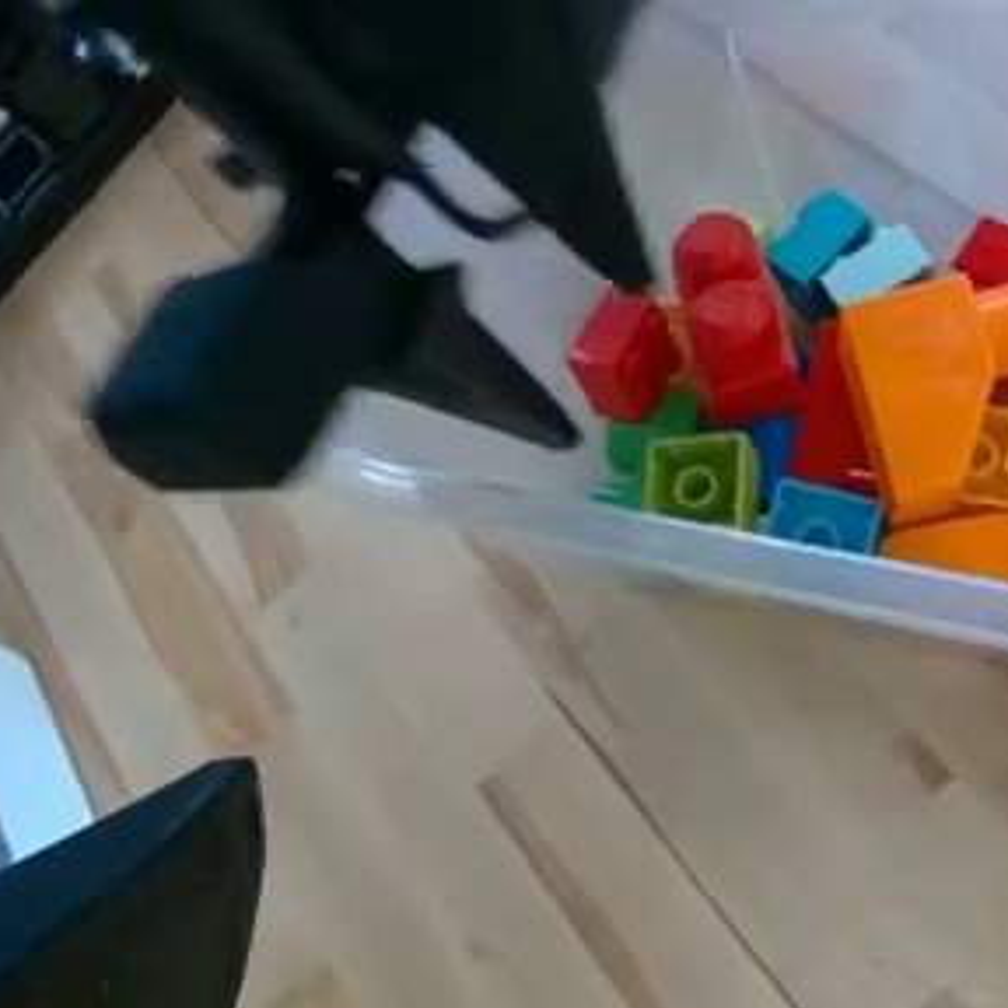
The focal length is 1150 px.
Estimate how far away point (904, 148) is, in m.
0.42
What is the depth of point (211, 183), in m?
0.57
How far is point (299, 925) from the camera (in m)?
0.44
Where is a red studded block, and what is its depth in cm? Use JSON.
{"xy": [736, 313], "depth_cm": 35.1}
